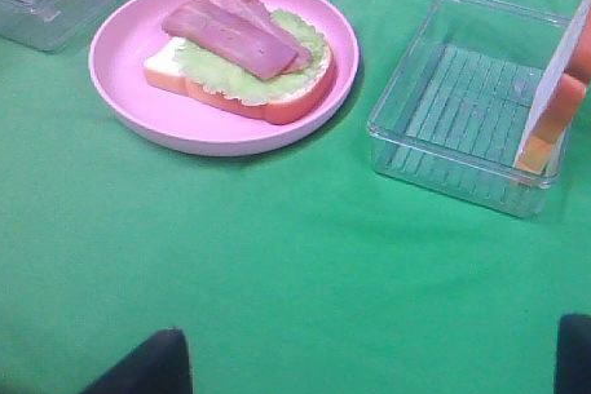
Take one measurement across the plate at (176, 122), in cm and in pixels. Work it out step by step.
Real size ≈ 20.2 cm
Edge pixels: (89, 65), (357, 65)
Size in the image = 357 − 89 = 268 px
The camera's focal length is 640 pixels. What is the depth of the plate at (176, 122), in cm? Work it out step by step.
Distance = focal length × real size / size in the image = 640 × 20.2 / 268 = 48.2 cm
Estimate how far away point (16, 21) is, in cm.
55.6
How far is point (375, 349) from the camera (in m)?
0.379
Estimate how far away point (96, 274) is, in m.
0.401
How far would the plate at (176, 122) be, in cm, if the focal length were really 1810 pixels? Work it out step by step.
Distance = focal length × real size / size in the image = 1810 × 20.2 / 268 = 136.4 cm
